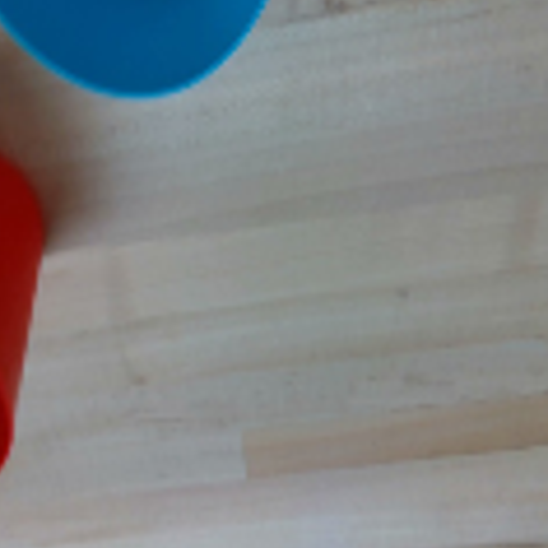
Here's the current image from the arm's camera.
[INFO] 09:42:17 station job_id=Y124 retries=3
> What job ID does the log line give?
Y124
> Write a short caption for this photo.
A blue rounded object and a red object sit at the edges of a pale wooden surface.
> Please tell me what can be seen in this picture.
The picture shows a mostly empty light wood surface, with part of a round-edged blue item at the top left and part of a smooth red item at the left edge.
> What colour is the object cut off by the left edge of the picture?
The object at the left edge is red.
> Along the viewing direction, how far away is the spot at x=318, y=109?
Looks like 10 in.
